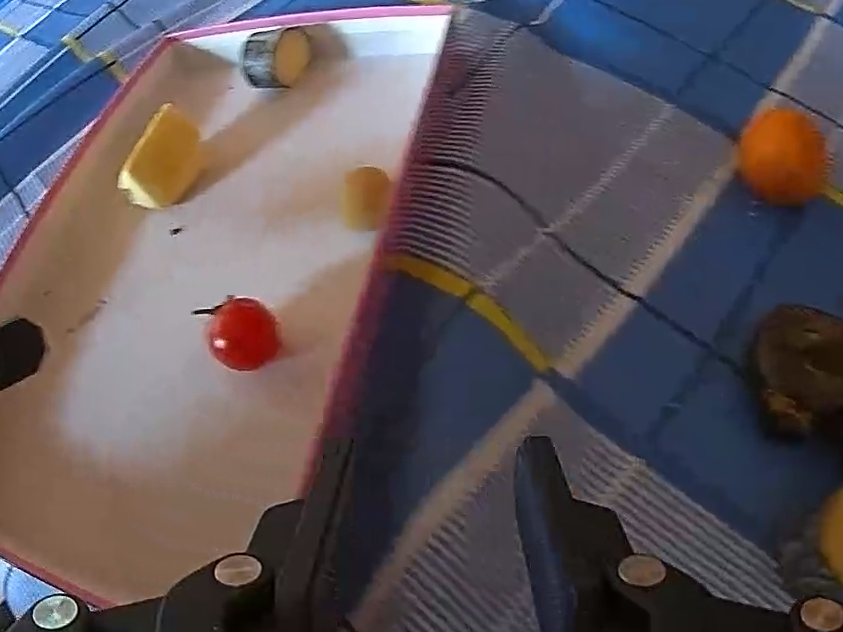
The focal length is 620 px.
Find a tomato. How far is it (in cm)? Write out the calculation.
Position in the image: (242, 331)
Edge pixels: (227, 297), (258, 369)
Size in the image = √((258 − 227)² + (369 − 297)²) = 78 px
Physical size ≈ 2.7 cm
Distance from the camera = focal length × physical size / size in the image = 620 × 2.7 / 78 = 21.5 cm
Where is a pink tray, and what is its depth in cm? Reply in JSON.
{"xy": [315, 258], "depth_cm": 24.4}
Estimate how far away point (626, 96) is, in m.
0.28
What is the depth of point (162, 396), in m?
0.22
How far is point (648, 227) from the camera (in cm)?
23.8
